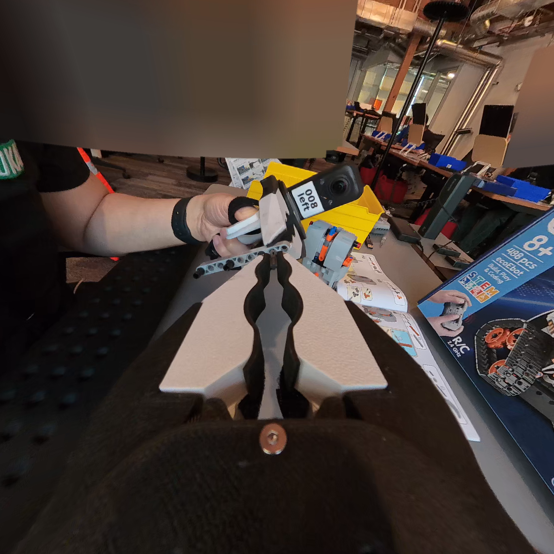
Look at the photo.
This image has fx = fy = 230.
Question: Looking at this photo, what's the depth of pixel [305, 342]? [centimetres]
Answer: 7.7cm

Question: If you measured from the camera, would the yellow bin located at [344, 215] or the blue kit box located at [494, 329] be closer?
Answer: the blue kit box

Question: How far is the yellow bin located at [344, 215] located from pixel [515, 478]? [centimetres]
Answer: 43.2cm

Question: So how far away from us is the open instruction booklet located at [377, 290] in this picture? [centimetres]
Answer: 39.9cm

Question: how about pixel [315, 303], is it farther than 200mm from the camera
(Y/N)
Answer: N

